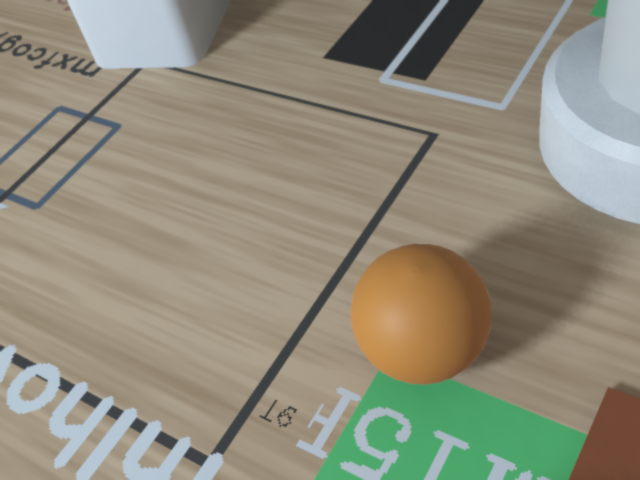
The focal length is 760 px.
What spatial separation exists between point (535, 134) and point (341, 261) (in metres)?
0.097

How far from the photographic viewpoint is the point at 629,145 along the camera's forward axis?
24.6 cm

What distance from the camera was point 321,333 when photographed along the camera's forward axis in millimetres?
261

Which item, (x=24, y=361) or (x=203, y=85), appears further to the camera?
(x=203, y=85)

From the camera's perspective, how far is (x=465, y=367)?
0.737 ft

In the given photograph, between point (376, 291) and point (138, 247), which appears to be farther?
point (138, 247)

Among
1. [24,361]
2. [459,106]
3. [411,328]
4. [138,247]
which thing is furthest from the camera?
[459,106]

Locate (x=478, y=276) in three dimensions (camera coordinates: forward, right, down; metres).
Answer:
(0.226, 0.047, 0.011)

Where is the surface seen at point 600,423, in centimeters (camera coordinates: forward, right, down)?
(22.0, 8.1, 5.3)

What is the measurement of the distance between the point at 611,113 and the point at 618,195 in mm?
28

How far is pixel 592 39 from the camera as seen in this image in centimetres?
28.4

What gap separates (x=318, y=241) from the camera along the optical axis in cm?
28.8

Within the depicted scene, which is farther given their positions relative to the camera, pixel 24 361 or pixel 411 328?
pixel 24 361

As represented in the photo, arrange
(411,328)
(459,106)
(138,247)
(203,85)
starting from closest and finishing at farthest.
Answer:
1. (411,328)
2. (138,247)
3. (459,106)
4. (203,85)

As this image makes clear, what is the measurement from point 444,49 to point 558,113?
10.1 cm

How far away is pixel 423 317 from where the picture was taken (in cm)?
21.2

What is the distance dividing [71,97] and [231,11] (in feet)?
0.313

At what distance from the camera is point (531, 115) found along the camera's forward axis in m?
0.314

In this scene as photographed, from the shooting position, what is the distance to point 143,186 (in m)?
0.325

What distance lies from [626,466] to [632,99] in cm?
11.9

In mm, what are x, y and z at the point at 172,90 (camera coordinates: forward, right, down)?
(367, -71, -72)

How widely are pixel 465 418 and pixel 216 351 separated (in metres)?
0.087

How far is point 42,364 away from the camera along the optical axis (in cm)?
27.2
